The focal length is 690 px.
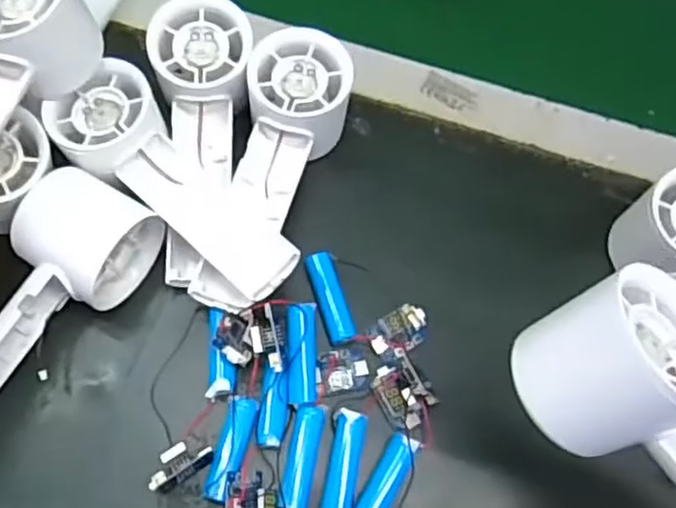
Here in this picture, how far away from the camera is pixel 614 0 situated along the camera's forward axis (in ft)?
3.197

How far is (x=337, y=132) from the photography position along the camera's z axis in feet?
1.352

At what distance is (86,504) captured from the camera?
332 millimetres

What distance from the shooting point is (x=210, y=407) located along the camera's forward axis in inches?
13.82

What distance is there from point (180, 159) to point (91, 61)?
0.069 metres

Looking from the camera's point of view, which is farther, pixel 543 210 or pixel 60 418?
pixel 543 210

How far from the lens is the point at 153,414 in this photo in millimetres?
350

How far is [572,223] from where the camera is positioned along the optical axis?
416 millimetres

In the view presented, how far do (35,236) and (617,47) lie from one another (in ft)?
2.846

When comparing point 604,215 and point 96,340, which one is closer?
point 96,340

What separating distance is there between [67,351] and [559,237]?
0.942ft

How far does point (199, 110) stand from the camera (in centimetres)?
37.8

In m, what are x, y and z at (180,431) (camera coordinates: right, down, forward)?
(-0.080, 0.090, 0.346)

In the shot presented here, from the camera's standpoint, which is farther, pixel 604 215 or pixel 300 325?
pixel 604 215

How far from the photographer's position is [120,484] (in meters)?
0.336

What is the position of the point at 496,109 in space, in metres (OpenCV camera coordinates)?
(0.100, -0.092, 0.439)

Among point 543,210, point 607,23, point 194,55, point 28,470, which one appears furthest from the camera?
point 607,23

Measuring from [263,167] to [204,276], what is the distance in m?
0.071

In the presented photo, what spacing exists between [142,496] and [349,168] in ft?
0.710

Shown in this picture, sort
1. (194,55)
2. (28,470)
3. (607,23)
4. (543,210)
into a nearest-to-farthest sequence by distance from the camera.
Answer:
1. (28,470)
2. (194,55)
3. (543,210)
4. (607,23)

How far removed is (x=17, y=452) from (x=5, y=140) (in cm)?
15.8

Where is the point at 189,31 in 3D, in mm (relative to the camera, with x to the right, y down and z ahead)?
(-84, -125, 378)

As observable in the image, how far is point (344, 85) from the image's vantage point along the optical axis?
374 millimetres
